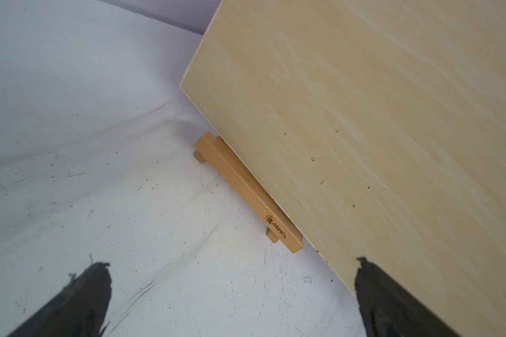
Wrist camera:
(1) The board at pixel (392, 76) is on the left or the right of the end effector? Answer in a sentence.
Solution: To line up with the board at pixel (392, 76), the gripper must shift right.
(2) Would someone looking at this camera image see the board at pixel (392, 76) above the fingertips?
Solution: Yes.
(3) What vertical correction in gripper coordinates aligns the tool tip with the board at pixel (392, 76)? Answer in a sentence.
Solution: The gripper's vertical error to the board at pixel (392, 76), expressed in its own frame, is 1.5 inches up.
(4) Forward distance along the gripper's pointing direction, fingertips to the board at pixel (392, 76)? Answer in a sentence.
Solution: The forward distance from the fingertips along the approach axis to the board at pixel (392, 76) is 5.5 inches.
